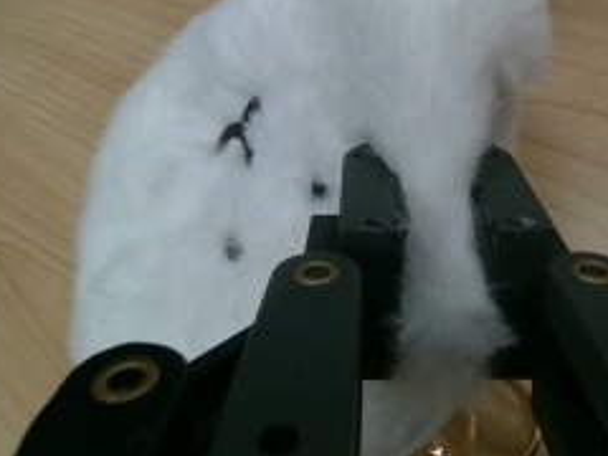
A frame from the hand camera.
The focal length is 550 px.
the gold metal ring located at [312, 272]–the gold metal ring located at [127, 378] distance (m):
0.031
